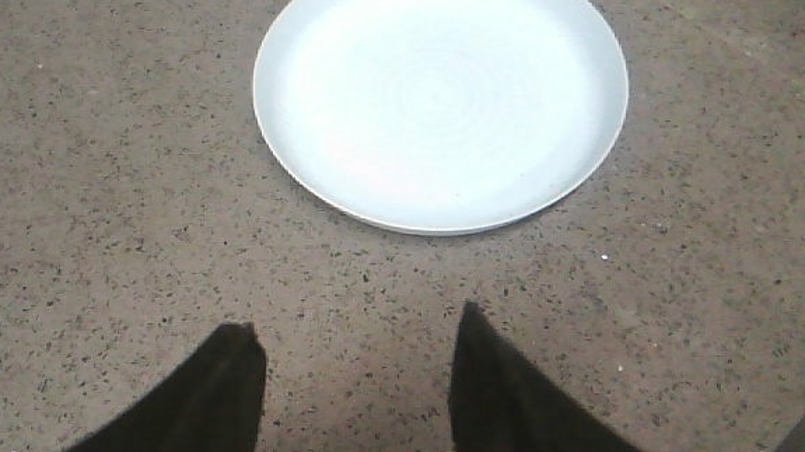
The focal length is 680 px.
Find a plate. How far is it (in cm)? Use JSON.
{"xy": [443, 86], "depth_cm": 35.7}
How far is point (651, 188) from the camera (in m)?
0.321
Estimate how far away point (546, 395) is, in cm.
9.4
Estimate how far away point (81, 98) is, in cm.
37.4
